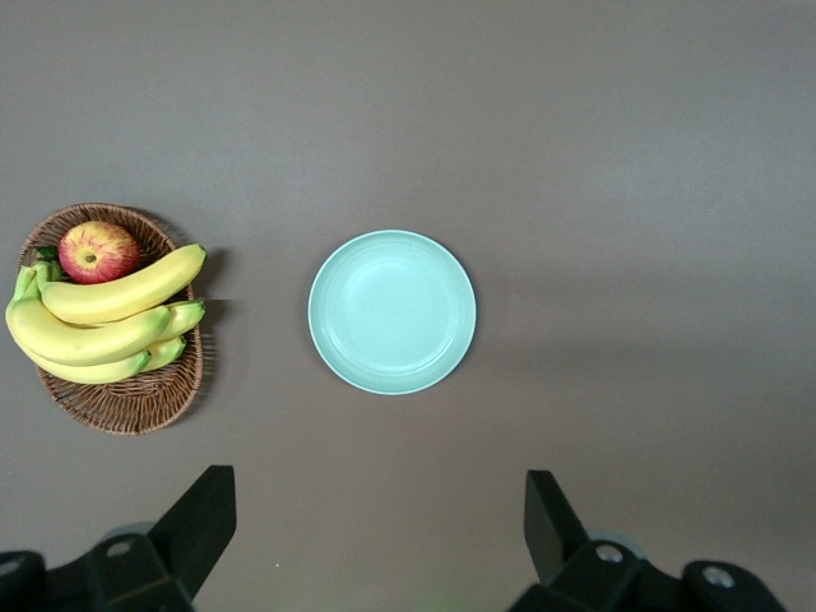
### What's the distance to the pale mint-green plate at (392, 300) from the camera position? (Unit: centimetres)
60.4 cm

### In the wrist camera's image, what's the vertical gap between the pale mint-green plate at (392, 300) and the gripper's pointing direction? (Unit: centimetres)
3.7 cm up

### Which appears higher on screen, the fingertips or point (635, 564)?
the fingertips

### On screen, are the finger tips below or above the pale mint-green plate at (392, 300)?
below

